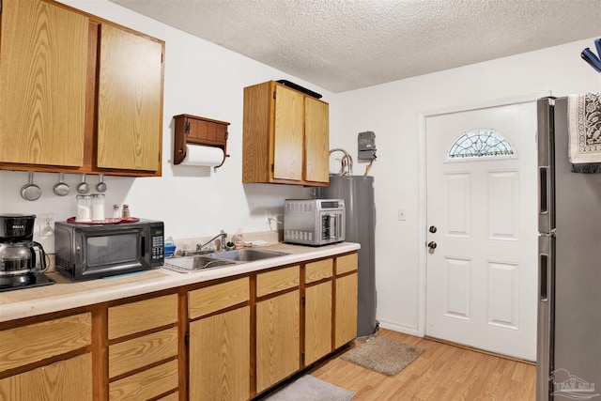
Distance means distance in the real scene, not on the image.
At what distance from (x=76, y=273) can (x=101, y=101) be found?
871mm

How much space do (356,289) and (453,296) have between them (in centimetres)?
91

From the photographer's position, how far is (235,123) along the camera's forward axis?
288 centimetres

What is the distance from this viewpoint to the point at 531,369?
107 inches

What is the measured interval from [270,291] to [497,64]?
2.63 meters

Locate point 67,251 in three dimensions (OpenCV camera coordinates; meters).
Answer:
(-1.13, 0.25, 1.71)

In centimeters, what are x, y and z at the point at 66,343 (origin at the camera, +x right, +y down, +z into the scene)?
(-93, 57, 140)

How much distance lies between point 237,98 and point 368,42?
1.12 meters

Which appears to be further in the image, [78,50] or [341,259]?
[341,259]

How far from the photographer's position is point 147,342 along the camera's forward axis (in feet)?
5.45

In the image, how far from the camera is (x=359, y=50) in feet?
9.25

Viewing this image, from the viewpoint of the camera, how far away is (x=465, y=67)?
3141mm

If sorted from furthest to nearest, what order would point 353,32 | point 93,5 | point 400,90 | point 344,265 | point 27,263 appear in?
point 400,90 > point 344,265 > point 353,32 > point 93,5 > point 27,263

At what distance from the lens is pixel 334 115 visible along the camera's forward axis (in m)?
3.92

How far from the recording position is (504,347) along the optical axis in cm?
294

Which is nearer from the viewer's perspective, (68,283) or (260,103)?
(68,283)

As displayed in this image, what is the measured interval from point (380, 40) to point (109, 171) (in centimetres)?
207

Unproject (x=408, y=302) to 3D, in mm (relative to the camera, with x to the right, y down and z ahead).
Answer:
(1053, 1003, 3449)

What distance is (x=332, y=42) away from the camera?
2.68m

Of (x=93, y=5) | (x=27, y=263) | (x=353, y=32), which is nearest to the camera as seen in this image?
(x=27, y=263)

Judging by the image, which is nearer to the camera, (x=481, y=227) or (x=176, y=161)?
(x=176, y=161)

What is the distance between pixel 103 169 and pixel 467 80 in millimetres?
2966

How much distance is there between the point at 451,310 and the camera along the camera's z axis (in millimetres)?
3225
